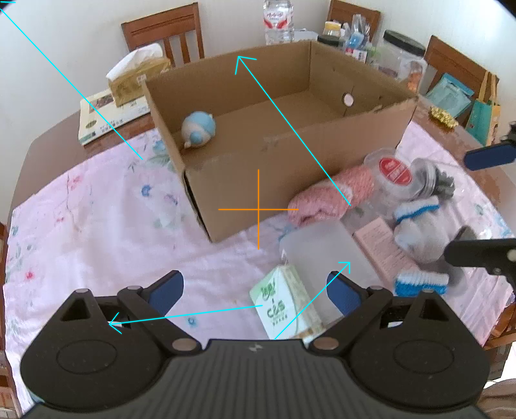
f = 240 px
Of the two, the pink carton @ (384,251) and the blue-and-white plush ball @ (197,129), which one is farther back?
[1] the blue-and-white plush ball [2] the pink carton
[1]
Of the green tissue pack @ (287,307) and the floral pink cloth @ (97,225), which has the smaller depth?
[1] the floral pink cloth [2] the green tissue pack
[2]
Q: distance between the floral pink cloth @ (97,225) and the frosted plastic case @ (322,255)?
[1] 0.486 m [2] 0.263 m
[2]
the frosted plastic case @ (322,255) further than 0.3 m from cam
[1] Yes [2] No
[2]
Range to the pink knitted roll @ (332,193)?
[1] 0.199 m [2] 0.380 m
[1]
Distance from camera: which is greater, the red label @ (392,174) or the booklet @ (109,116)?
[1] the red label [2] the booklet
[2]
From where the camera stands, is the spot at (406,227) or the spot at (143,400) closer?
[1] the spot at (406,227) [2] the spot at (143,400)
[2]
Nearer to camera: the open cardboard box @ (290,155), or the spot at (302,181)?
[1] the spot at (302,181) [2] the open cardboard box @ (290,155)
[2]
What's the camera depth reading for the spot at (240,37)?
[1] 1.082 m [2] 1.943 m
[1]
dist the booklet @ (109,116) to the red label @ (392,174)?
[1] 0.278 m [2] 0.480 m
[2]
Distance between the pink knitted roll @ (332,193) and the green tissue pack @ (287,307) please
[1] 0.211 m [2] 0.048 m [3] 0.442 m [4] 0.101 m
[4]
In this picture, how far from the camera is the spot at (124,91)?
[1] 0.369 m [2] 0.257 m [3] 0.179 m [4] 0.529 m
[1]
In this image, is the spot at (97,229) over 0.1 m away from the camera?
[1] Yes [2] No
[1]
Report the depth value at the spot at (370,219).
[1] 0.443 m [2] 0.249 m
[2]
